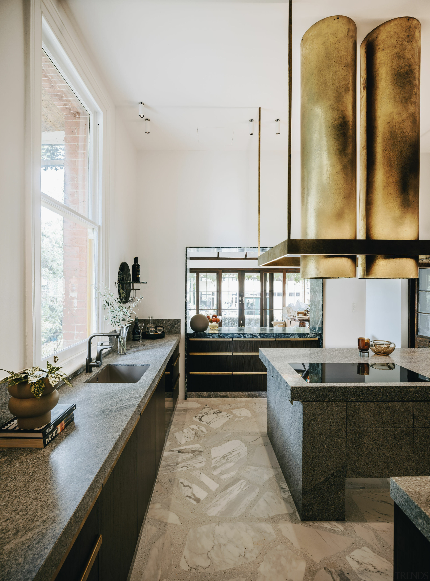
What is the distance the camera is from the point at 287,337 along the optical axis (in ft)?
13.4

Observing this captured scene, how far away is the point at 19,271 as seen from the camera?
1.49 m

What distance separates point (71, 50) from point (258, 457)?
3.31 metres

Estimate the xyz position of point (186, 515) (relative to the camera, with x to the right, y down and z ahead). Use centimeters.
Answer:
(-18, 139, 189)

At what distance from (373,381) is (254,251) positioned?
246cm

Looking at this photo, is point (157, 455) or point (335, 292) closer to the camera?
point (157, 455)

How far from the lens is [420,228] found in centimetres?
416

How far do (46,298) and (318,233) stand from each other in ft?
5.58

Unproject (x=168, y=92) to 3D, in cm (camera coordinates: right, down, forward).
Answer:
(-43, -182, 282)

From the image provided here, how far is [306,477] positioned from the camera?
6.00 ft

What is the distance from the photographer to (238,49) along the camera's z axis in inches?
89.7

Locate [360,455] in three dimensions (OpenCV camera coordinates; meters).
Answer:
(0.87, 0.99, 1.84)

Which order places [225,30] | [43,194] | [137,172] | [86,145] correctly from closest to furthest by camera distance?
1. [43,194]
2. [225,30]
3. [86,145]
4. [137,172]

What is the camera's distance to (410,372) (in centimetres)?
208

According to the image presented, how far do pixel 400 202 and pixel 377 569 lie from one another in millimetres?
1940

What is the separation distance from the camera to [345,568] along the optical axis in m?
1.51

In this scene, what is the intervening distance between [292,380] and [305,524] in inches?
33.2

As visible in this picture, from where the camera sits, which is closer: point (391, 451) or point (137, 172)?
point (391, 451)

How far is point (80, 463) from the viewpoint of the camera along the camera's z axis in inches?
40.0

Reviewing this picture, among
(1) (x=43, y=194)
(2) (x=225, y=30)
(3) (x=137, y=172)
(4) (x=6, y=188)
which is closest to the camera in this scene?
(4) (x=6, y=188)

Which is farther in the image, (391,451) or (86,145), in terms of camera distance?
(86,145)

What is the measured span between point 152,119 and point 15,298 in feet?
8.76

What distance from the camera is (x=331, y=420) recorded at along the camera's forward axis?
5.98ft
